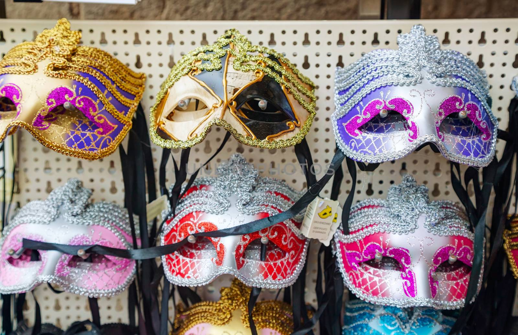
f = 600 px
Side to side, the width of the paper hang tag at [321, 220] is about 42mm.
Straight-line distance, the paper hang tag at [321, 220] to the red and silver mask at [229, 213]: 111mm.
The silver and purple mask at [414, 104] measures 173mm across.
